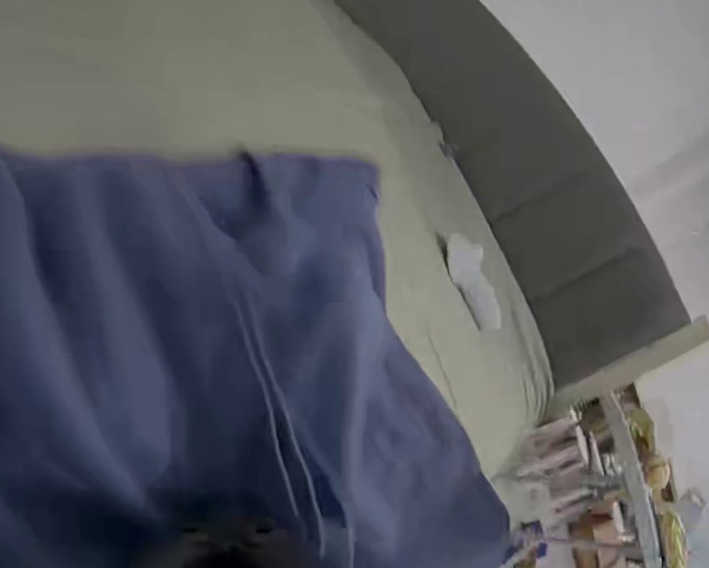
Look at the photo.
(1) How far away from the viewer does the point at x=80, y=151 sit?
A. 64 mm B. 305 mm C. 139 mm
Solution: C
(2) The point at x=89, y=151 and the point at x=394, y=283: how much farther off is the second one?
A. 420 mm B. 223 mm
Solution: B
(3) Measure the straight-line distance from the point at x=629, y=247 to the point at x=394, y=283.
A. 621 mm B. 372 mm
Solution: A
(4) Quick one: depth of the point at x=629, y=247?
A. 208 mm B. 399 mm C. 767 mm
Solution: C
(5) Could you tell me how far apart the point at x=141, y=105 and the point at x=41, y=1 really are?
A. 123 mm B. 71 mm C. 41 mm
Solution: B
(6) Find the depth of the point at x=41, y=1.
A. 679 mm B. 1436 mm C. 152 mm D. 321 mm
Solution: C
